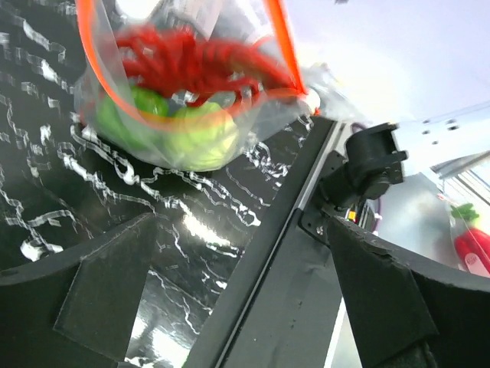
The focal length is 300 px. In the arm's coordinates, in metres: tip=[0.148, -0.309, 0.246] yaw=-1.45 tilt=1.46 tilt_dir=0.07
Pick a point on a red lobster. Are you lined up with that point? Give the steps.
Red lobster: at (172, 63)
Going straight down, the gripper lands at: (156, 308)
Gap right in the picture ≈ -0.049 m, after correcting for the viewing angle (in raw pixels, the point is right of the landing spot)
Gap up in the picture ≈ 0.154 m
Picture right, in the arm's axes = (cos(yaw), sin(yaw)) = (cos(-1.45), sin(-1.45)) = (0.121, -0.993)
Picture up, in the arm's axes = (-sin(yaw), cos(yaw)) = (0.993, 0.121)
Move = gap right × picture right + gap up × picture up = -0.049 × (0.121, -0.993) + 0.154 × (0.993, 0.121) = (0.147, 0.067) m
New position = tip + move = (0.148, -0.309) + (0.147, 0.067) = (0.295, -0.242) m
Distance to move = √(0.147² + 0.067²) = 0.162 m
Lined up (within 0.02 m)? 0.162 ≥ 0.02, so no
